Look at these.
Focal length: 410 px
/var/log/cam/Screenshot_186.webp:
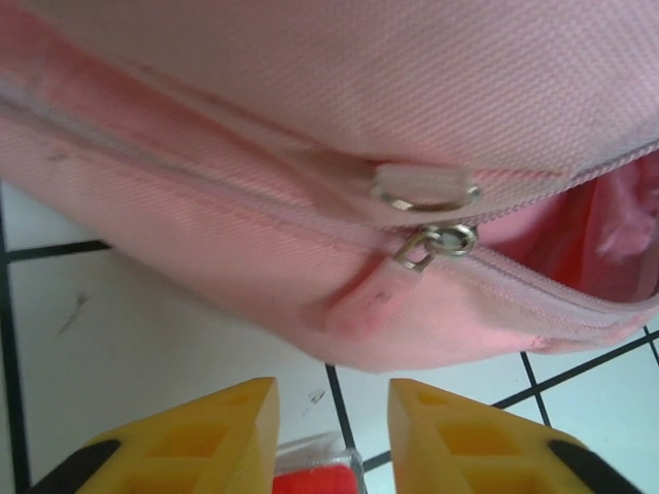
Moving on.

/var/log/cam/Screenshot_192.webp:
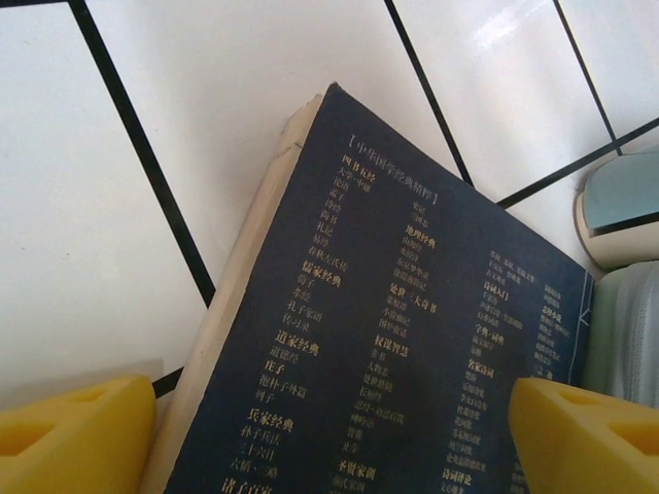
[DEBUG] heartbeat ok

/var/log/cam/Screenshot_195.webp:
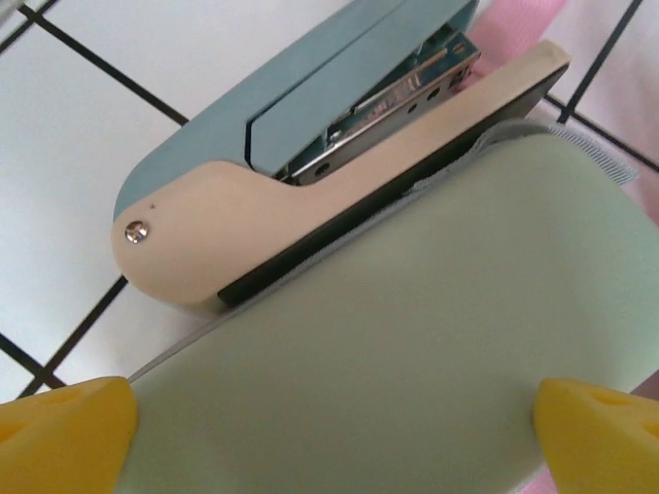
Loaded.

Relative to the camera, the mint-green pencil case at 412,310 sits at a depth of 99 millimetres.
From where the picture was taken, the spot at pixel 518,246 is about 106 millimetres away.
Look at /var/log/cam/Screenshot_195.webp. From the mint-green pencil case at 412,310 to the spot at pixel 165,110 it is 124 millimetres.
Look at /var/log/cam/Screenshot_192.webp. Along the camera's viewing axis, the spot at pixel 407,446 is 103 millimetres out.
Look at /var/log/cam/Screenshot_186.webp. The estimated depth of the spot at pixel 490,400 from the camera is 181 millimetres.
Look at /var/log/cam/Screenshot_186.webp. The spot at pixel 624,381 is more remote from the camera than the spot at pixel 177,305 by 74 millimetres.
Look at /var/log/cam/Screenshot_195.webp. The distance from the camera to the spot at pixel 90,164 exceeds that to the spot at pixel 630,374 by 51 millimetres.
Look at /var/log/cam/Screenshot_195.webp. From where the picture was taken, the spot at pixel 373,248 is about 103 millimetres away.
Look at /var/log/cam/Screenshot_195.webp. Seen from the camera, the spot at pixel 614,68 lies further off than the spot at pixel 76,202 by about 26 millimetres.
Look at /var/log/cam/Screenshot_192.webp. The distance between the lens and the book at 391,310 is 107 millimetres.
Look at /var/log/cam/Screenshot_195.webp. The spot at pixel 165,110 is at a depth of 158 millimetres.
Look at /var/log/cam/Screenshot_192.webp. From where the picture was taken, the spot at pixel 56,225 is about 92 millimetres away.
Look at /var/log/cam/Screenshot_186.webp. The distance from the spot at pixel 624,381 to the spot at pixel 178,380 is 226 millimetres.
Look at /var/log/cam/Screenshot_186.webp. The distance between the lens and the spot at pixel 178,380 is 136 millimetres.
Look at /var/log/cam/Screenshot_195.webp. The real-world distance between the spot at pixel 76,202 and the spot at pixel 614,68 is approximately 226 millimetres.
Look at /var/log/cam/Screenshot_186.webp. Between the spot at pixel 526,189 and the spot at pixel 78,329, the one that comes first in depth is the spot at pixel 526,189.
